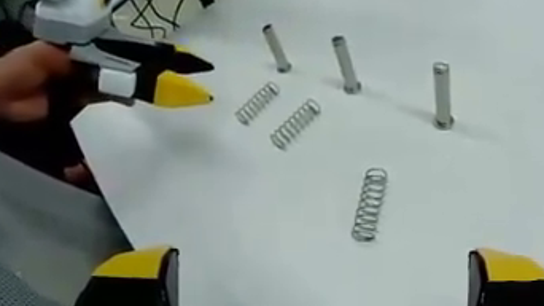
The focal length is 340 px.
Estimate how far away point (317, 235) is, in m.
0.224
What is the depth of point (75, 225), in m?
0.270
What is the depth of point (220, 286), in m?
0.211
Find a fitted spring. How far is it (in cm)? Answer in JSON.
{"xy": [309, 110], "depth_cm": 32.2}
